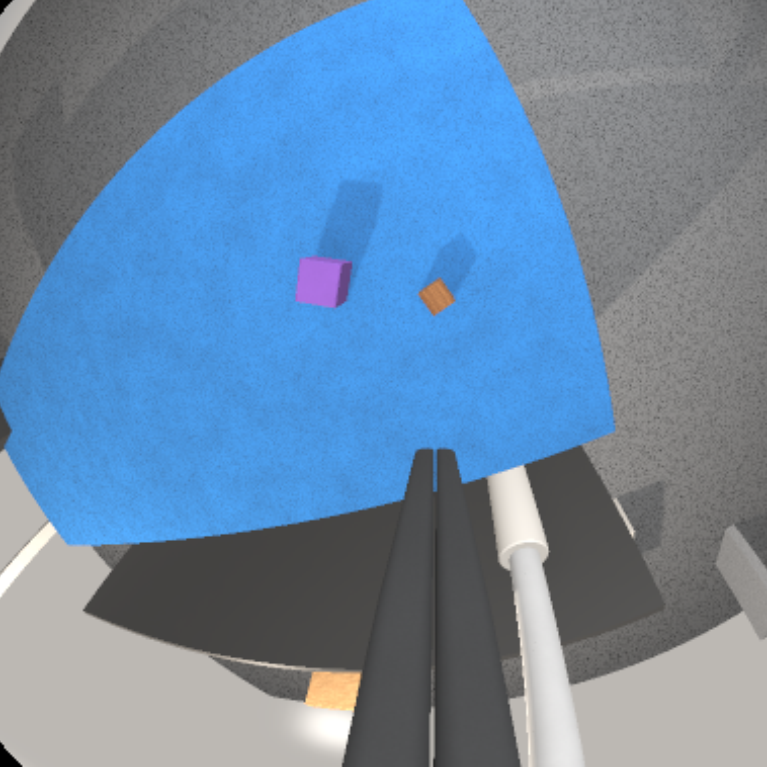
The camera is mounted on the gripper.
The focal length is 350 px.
The gripper is lined up with the block at [322, 282] once it moves 121 mm to the left and 25 mm up.
To bring the fingertips to the block at [436, 296], the gripper must move 0 mm to the right, 4 mm up and 288 mm forward.
The forward distance from the fingertips along the gripper's axis to the block at [322, 282] is 272 mm.
I need to move sideways to line up with point [537, 290], and the move is 121 mm to the right.
The forward distance from the fingertips along the gripper's axis to point [585, 417] is 311 mm.
The remaining forward travel before the fingers are even with point [454, 399] is 316 mm.
To be in line with point [454, 399], the fingertips should slide 25 mm to the right.
